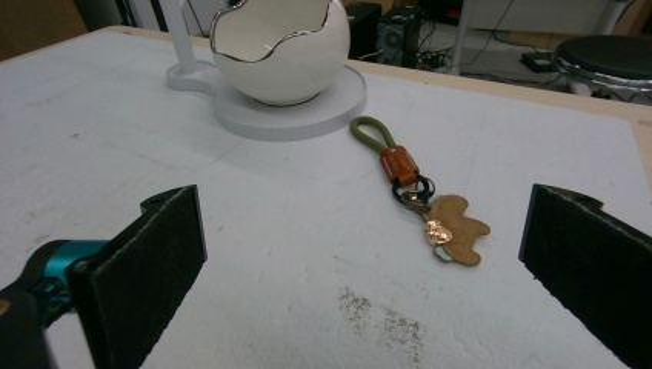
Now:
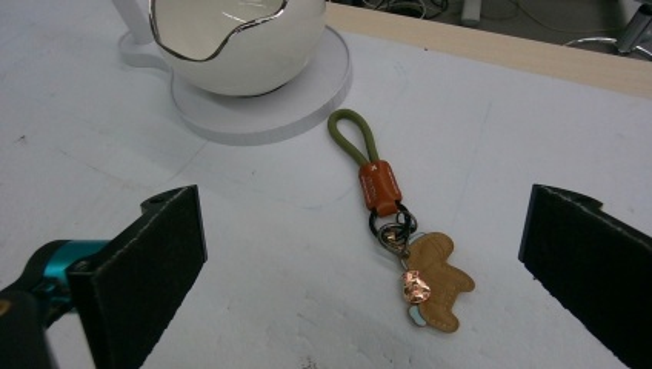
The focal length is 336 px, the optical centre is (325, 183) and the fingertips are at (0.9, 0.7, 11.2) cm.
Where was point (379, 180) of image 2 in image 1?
[398, 159]
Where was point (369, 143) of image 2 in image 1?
[387, 136]
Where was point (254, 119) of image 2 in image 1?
[287, 120]
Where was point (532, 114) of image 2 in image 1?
[519, 123]
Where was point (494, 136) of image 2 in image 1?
[490, 136]
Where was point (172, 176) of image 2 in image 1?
[213, 161]
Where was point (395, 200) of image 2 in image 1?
[415, 171]
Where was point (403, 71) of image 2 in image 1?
[409, 96]
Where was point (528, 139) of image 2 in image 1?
[518, 139]
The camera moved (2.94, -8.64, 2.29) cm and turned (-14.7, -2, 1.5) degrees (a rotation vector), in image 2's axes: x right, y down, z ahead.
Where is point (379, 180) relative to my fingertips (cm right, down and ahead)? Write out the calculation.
Same point in image 1: (398, 159)
Lens distortion: small
With the camera's turn undone = (398, 159) rotated by (14.7, 2, -1.5) degrees = (413, 66)
Shift in y = 66 − 180 = -114 px
Pixels from centre = 66 − 183 = -117 px
Depth = (focal length × move down − pixels from centre × move ahead) / shift = (336 × (-8.64) − (-117) × 2.29) / (-114) = (-2903.04 − (-267.93)) / (-114) = -2635.11 / (-114) = 23.1 cm
Right of the camera = (x − centre x) × depth / focal length = (379 − 325) × 23.1 / 336 = 3.7 cm
Down from the camera = (y − centre y) × depth / focal length = (180 − 183) × 23.1 / 336 = -0.2 cm
From the fingertips = (right, down, depth) − fingertips = (3.7, -0.2, 23.1) − (0.9, 0.7, 11.2) = (2.8, -0.9, 11.9) cm
Would the fingertips close on that exact spot? no
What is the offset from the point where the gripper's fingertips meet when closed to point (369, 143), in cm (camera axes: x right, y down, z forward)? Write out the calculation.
Same point in image 1: (387, 136)
Lens distortion: small
With the camera's turn undone = (387, 136) rotated by (14.7, 2, -1.5) degrees = (402, 40)
Shift in y = 40 − 143 = -103 px
Pixels from centre = 40 − 183 = -143 px
Depth = (focal length × move down − pixels from centre × move ahead) / shift = (336 × (-8.64) − (-143) × 2.29) / (-103) = (-2903.04 − (-327.47)) / (-103) = -2575.57 / (-103) = 25.0 cm
Right of the camera = (x − centre x) × depth / focal length = (369 − 325) × 25.0 / 336 = 3.3 cm
Down from the camera = (y − centre y) × depth / focal length = (143 − 183) × 25.0 / 336 = -3.0 cm
From the fingertips = (right, down, depth) − fingertips = (3.3, -3.0, 25.0) − (0.9, 0.7, 11.2) = (2.4, -3.7, 13.8) cm
Would the fingertips close on that exact spot? no
